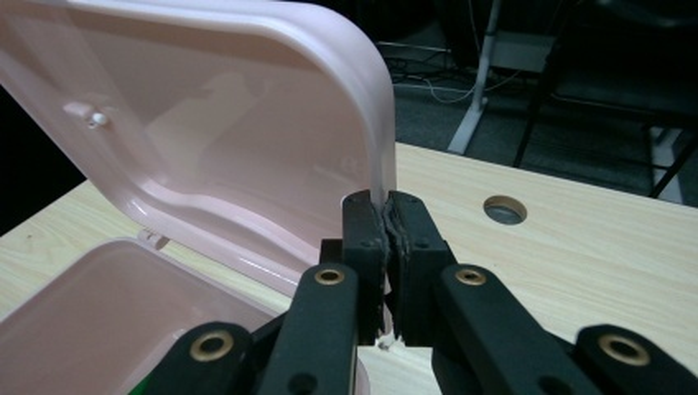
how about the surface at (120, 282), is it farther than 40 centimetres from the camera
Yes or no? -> No.
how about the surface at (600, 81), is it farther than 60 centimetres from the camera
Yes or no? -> Yes.
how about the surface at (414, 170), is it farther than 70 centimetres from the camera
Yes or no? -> No.
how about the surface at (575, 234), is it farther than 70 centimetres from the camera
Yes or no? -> No.
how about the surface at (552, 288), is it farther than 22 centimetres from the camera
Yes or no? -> Yes.
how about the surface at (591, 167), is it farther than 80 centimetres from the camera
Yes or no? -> Yes.
